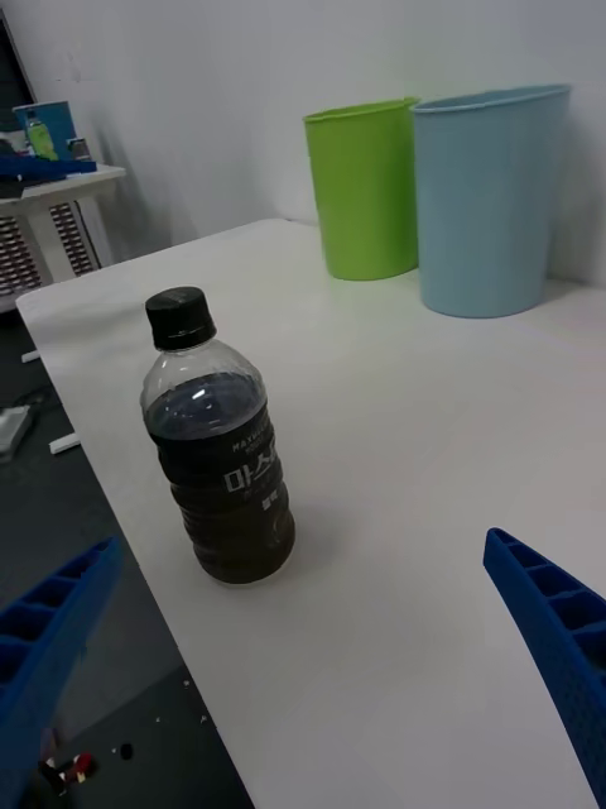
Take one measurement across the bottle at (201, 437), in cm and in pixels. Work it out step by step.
Real size ≈ 6.3 cm
Edge pixels: (157, 447), (271, 422)
Size in the image = √((271 - 157)² + (447 - 422)²) = 117 px
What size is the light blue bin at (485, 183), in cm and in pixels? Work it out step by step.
Real size ≈ 26.3 cm
Edge pixels: (491, 92), (500, 315)
Size in the image = √((500 - 491)² + (315 - 92)²) = 223 px
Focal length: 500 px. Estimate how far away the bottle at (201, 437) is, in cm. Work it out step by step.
Depth = focal length · real size / size in the image = 500 · 6.3 / 117 = 26.9 cm
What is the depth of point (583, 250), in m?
0.608
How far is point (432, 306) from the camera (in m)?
0.620
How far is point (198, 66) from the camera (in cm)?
120.1
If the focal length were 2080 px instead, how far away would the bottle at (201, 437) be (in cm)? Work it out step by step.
Depth = focal length · real size / size in the image = 2080 · 6.3 / 117 = 112.0 cm
